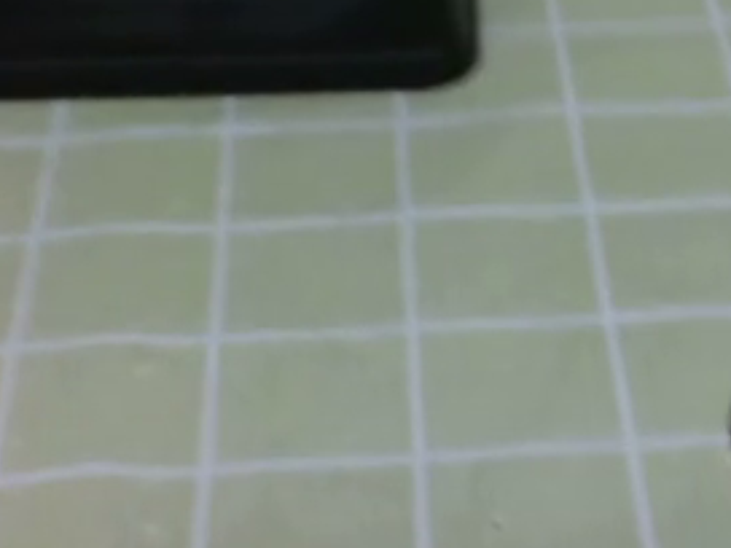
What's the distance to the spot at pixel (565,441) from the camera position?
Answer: 35.4 cm or so.
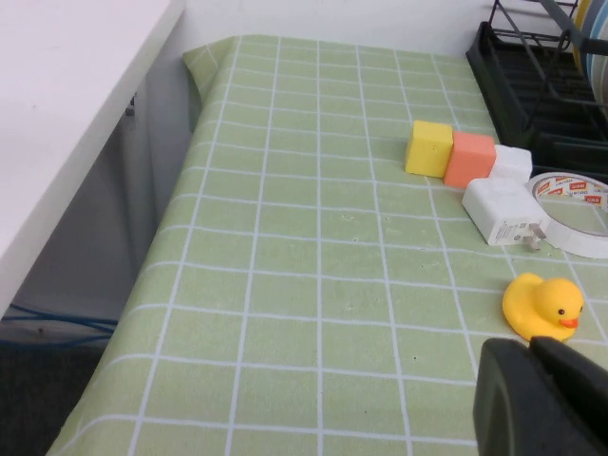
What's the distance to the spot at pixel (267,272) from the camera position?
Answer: 39.8 cm or so.
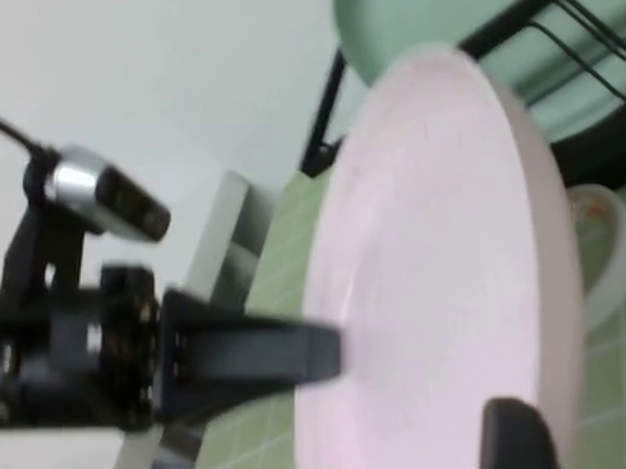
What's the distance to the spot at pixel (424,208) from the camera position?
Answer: 33.9 cm or so.
